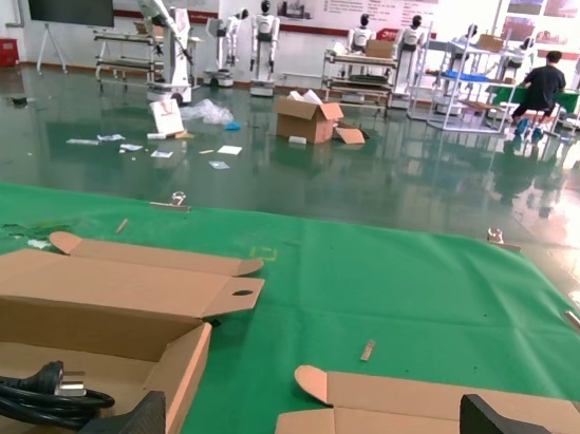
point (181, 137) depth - 3.85 m.
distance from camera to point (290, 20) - 5.74 m.
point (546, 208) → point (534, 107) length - 2.06 m.
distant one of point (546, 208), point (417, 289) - Point (546, 208).
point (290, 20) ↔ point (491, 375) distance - 6.05 m.
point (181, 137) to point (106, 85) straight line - 2.45 m.
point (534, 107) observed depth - 4.64 m.
